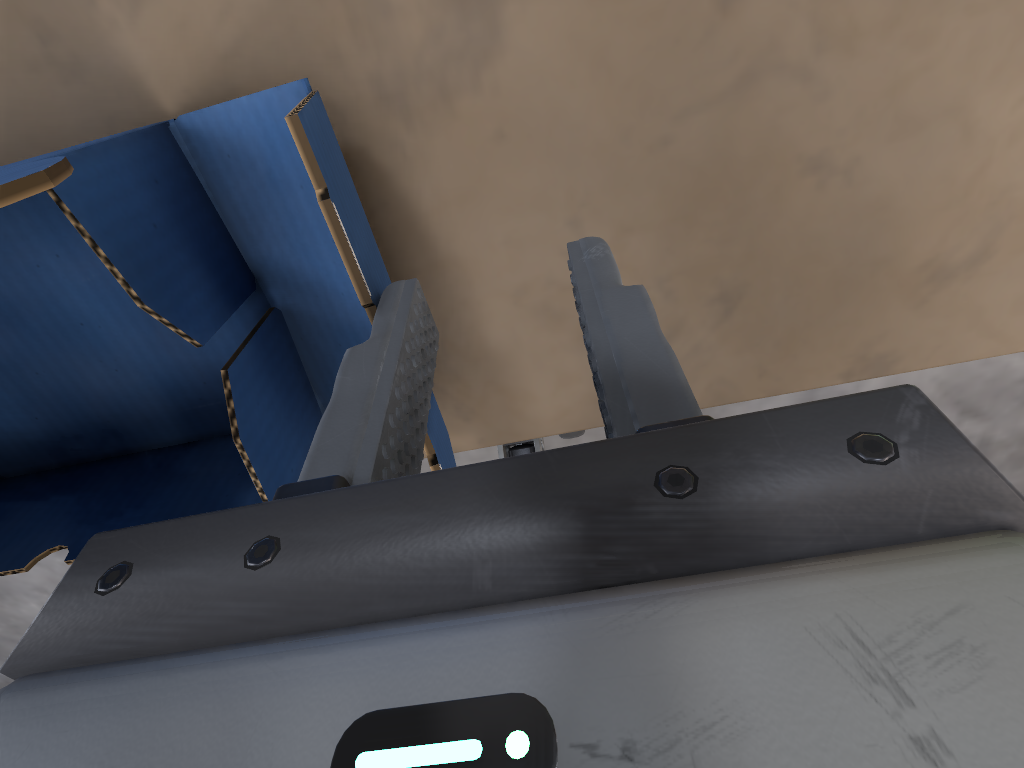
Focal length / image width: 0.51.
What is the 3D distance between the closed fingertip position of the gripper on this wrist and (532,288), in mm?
114

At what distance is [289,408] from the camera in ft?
0.841

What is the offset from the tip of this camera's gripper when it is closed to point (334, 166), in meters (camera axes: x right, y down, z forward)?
(-0.045, -0.034, -0.003)

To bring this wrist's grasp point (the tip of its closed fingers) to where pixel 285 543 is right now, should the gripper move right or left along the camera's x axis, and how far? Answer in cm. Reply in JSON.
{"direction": "left", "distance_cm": 2.4}

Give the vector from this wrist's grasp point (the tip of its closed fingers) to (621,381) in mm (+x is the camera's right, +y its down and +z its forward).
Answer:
(23, 26, -57)

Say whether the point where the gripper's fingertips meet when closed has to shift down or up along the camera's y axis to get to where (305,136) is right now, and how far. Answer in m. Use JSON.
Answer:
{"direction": "up", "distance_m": 0.027}

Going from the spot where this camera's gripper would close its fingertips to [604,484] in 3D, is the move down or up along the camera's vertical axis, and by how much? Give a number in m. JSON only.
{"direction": "down", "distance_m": 0.038}

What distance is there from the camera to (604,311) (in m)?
0.111

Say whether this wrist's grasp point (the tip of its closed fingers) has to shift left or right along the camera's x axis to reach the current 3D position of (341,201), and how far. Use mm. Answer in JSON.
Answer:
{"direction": "left", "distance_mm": 40}

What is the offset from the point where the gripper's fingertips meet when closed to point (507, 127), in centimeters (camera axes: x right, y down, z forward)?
(0.2, -8.0, 7.2)

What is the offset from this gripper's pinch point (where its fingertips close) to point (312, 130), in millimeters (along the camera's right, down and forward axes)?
(-44, -34, -23)

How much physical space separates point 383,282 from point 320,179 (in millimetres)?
58

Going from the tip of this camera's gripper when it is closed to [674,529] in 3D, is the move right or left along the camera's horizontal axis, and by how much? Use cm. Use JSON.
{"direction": "right", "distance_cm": 2.0}

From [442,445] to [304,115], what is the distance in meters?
0.114

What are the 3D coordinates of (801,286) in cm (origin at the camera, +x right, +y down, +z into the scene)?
(14.2, -4.8, 26.1)

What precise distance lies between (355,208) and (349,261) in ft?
0.154

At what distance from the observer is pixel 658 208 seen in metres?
0.240

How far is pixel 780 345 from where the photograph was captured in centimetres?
27.9

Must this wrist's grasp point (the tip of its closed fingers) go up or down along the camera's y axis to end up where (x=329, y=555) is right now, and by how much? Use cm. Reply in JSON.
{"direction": "down", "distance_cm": 4.6}

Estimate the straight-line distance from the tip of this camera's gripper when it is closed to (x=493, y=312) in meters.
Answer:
0.118
